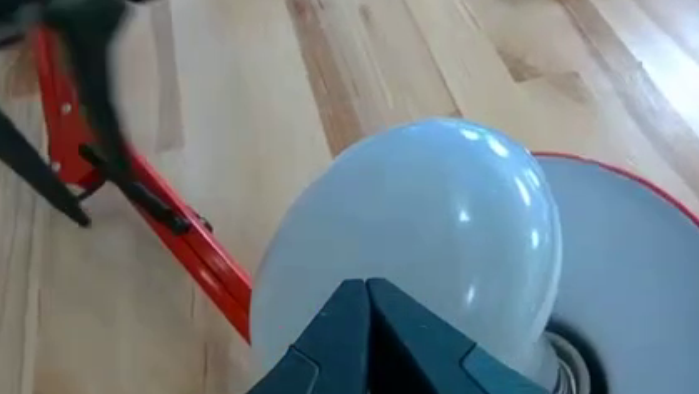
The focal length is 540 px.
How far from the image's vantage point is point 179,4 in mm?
444

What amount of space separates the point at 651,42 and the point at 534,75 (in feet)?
0.315

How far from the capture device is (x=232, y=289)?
27.8 cm

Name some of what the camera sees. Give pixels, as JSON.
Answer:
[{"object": "lightbulb", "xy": [424, 256]}]

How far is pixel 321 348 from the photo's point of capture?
74 millimetres

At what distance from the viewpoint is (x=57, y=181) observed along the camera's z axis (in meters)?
0.207

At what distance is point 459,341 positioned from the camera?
0.077 meters

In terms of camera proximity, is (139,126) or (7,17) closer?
(7,17)

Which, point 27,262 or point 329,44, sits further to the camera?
point 329,44

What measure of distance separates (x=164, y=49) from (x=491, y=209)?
0.353 meters

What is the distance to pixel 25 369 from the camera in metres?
0.274

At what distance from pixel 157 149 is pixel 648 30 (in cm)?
36.4

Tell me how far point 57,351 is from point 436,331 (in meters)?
0.268

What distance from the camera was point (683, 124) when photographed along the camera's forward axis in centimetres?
35.9

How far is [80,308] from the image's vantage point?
29.3 centimetres

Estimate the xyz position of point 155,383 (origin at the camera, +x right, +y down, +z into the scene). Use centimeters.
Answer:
(-9.9, 9.5, 26.9)

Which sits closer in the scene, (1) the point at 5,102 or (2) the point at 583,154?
(2) the point at 583,154

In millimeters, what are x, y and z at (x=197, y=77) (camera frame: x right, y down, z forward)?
(-111, -87, 394)
